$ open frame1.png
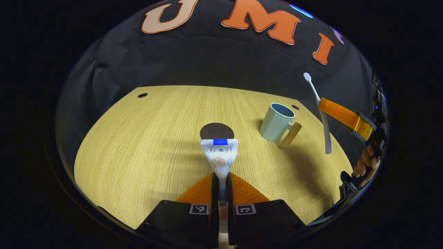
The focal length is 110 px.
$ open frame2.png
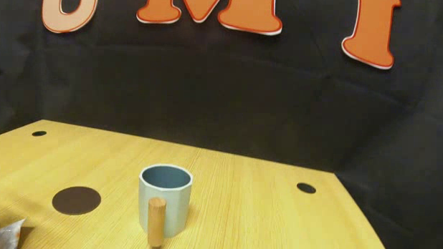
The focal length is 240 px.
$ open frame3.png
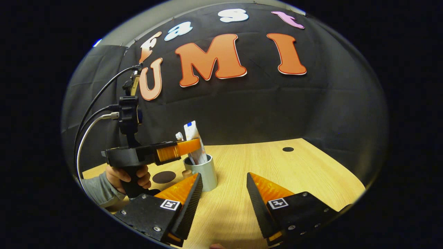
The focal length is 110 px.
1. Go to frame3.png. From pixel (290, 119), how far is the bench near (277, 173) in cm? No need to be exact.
35
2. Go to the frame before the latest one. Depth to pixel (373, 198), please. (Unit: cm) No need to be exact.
58
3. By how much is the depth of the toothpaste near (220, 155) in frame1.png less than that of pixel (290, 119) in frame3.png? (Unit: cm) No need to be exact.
36
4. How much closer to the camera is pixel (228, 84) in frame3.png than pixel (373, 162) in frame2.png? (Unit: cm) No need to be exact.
9
